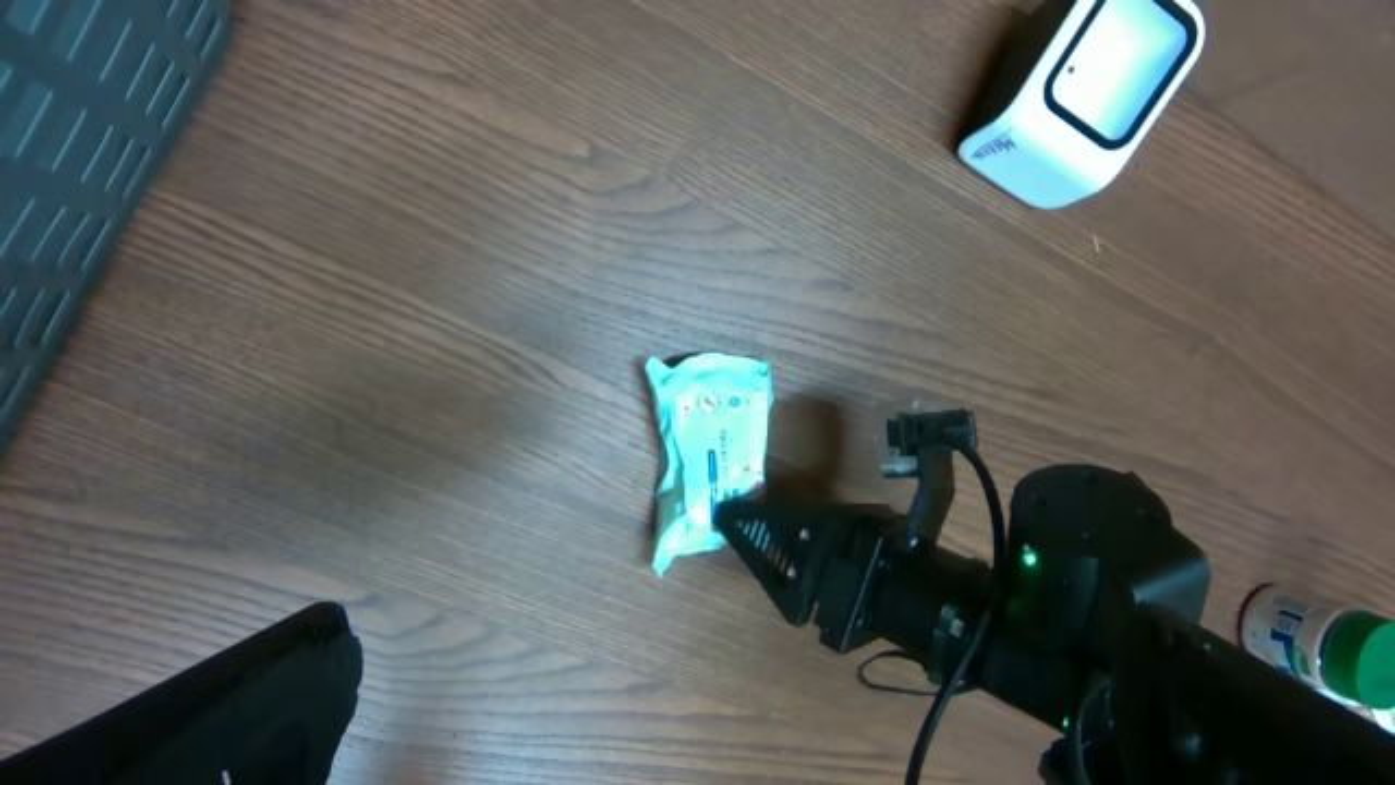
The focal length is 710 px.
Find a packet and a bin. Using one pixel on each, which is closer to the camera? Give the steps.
Packet: at (713, 445), depth ≈ 41.7 cm
Bin: at (88, 131), depth ≈ 26.6 cm
Compare the depths: 26.6 < 41.7
Closer: bin
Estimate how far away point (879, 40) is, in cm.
46.2
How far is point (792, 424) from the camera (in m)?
0.46
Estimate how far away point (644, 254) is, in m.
0.43
